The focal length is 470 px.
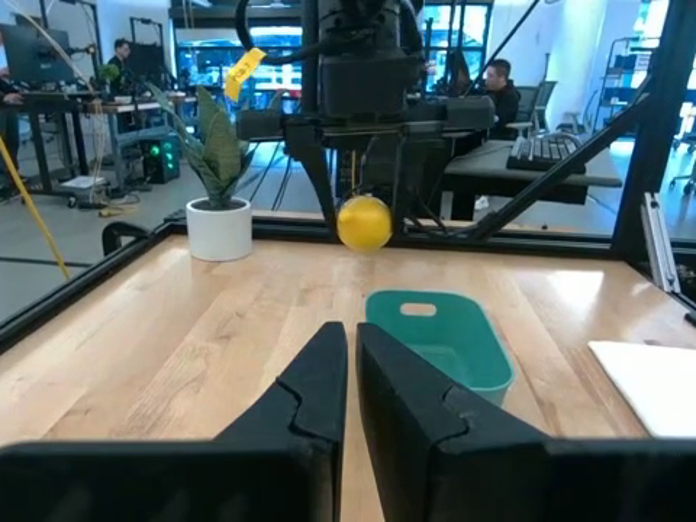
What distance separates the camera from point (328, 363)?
0.272 feet

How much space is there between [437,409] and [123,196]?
14.824ft

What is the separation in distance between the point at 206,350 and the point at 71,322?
0.532ft

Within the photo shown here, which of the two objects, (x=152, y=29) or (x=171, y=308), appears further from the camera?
(x=152, y=29)

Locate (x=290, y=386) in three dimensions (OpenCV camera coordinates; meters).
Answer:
(-0.009, 0.020, 0.073)

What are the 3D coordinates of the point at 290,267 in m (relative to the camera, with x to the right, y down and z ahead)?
(-0.081, 0.009, 0.651)

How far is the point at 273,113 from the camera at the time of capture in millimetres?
324

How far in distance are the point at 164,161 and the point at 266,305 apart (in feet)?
14.652

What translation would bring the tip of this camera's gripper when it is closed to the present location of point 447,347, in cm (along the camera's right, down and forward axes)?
(9.3, 6.3, 35.0)

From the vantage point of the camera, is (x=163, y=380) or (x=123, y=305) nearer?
(x=163, y=380)

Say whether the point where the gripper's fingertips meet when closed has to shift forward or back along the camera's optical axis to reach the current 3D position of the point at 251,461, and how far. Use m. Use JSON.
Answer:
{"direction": "back", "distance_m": 0.075}

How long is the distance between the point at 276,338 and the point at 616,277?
48.3 cm

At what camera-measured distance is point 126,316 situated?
0.497m

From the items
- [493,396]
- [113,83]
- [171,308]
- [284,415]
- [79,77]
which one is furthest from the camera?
[113,83]

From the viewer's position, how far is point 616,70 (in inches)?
155.30

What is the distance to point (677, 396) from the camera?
0.400m

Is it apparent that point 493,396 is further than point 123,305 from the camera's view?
No

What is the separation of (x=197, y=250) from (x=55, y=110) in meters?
3.682

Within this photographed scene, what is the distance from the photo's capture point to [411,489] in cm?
6.9

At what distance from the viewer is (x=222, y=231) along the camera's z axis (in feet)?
2.144

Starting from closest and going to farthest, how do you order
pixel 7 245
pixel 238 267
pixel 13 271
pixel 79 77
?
pixel 238 267 < pixel 13 271 < pixel 7 245 < pixel 79 77

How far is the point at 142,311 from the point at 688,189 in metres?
5.263

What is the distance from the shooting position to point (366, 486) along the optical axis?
30.2cm

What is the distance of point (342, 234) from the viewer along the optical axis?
0.354 meters

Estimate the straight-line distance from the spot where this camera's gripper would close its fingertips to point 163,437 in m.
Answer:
0.281

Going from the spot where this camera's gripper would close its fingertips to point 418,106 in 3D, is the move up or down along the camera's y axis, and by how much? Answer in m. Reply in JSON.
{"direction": "up", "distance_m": 0.128}

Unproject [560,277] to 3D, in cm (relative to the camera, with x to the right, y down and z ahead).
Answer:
(28.6, 2.3, 65.7)
